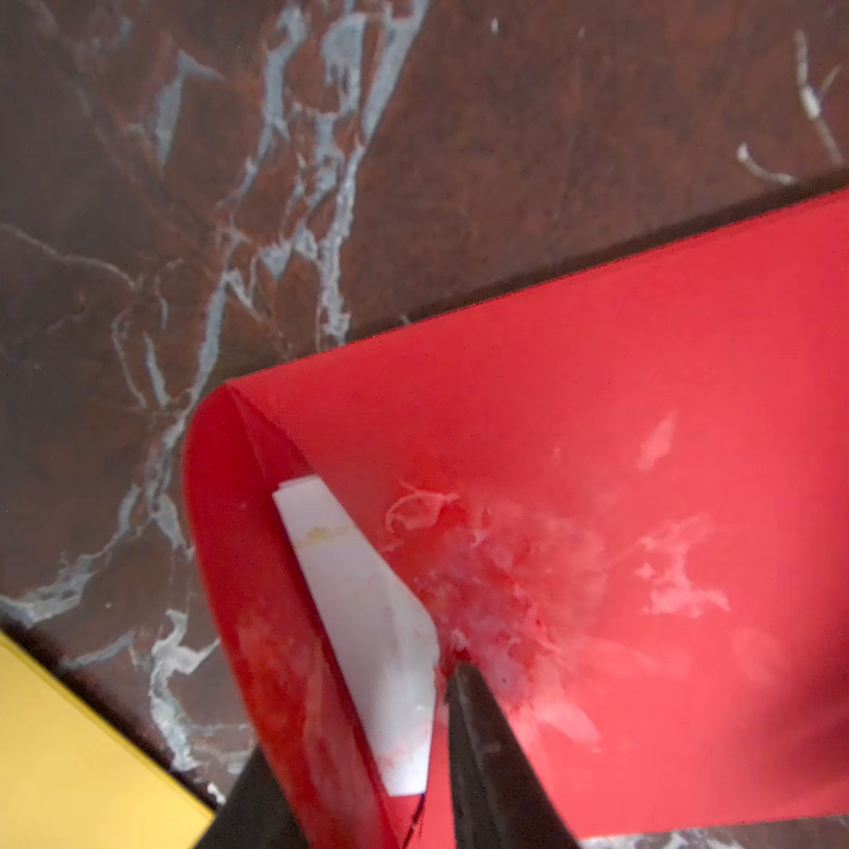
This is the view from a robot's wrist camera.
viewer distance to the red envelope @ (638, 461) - 81 mm
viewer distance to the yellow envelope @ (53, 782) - 116 mm
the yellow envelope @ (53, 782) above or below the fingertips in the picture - below
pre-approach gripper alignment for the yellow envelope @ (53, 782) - left: 82 mm, down: 38 mm
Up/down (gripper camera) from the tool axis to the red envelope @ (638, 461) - up
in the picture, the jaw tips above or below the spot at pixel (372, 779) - above
